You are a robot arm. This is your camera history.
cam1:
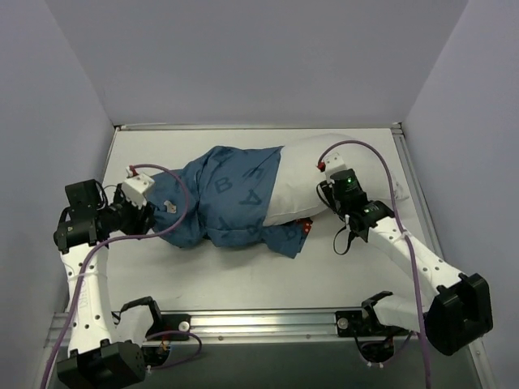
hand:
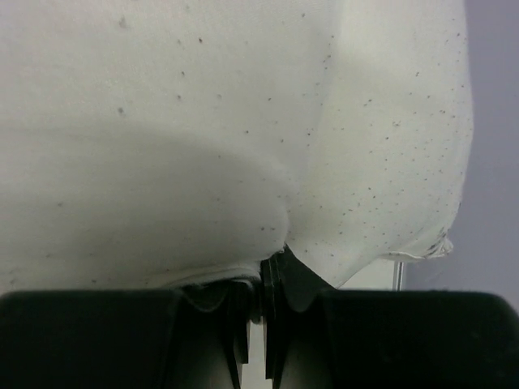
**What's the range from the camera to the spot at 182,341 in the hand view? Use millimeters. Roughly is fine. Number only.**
39

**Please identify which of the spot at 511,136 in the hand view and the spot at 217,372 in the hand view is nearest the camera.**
spot at 217,372 in the hand view

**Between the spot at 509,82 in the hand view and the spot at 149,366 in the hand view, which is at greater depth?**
spot at 509,82 in the hand view

